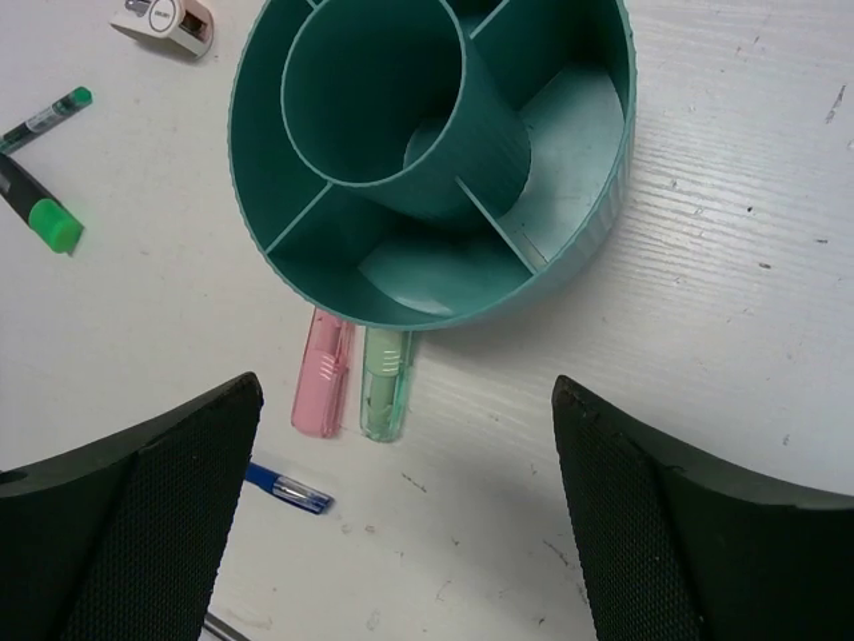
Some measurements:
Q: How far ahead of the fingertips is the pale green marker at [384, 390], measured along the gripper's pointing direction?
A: 68 mm
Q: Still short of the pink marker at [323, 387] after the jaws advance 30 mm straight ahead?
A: Yes
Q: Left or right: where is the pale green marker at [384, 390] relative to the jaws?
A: Left
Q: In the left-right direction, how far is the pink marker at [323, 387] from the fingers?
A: 52 mm left
